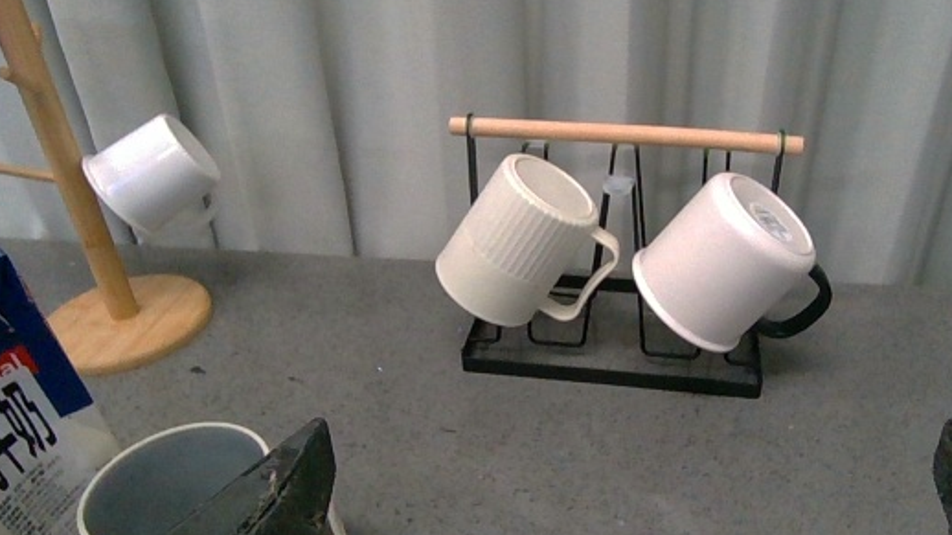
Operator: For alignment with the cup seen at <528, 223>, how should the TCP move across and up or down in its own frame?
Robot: left: 3.0 centimetres, down: 13.8 centimetres
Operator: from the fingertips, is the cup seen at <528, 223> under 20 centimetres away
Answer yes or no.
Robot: no
